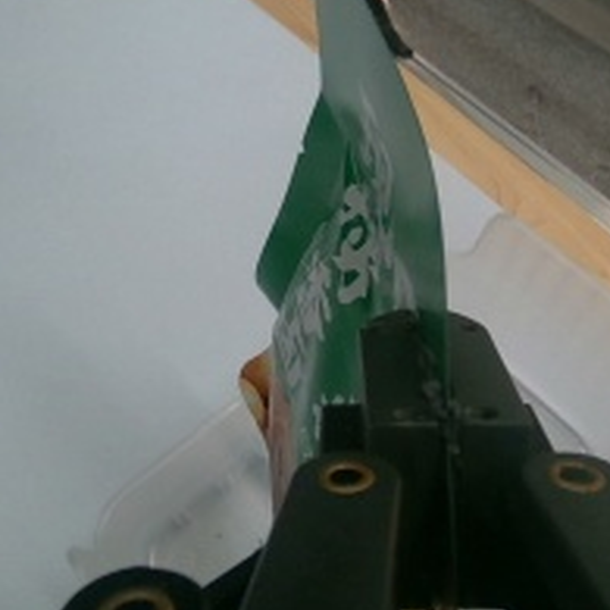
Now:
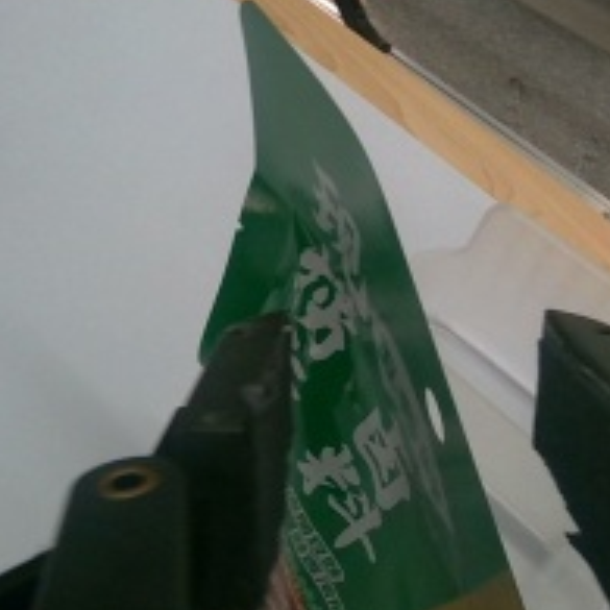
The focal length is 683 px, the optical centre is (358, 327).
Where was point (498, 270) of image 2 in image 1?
[499, 273]
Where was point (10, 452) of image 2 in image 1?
[53, 419]
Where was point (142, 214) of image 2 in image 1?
[175, 209]
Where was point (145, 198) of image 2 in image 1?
[178, 195]
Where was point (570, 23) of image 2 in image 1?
[591, 33]
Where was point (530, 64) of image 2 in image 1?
[549, 72]
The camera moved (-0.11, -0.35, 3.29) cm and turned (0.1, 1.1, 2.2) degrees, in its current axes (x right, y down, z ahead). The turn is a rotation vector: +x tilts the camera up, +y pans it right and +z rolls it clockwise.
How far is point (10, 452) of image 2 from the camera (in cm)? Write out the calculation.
In image 1: (53, 419)
Lens distortion: small
With the camera's turn undone = (53, 419) rotated by (-0.1, -1.1, -2.2) degrees = (41, 433)
Parallax in x = 41 - 10 = 31 px
Pixels from centre = 41 - 358 = -317 px
Depth = (focal length × move right - pixels from centre × move ahead) / parallax = (683 × (-0.11) - (-317) × 3.29) / 31 = (-75.13 - (-1042.93)) / 31 = 967.8 / 31 = 31.2 cm
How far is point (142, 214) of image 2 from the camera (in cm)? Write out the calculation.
In image 1: (175, 209)
Lens distortion: small
With the camera's turn undone = (175, 209) rotated by (-0.1, -1.1, -2.2) degrees = (157, 217)
Parallax in x = 157 - 142 = 15 px
Pixels from centre = 157 - 358 = -201 px
Depth = (focal length × move right - pixels from centre × move ahead) / parallax = (683 × (-0.11) - (-201) × 3.29) / 15 = (-75.13 - (-661.29)) / 15 = 586.16 / 15 = 39.1 cm
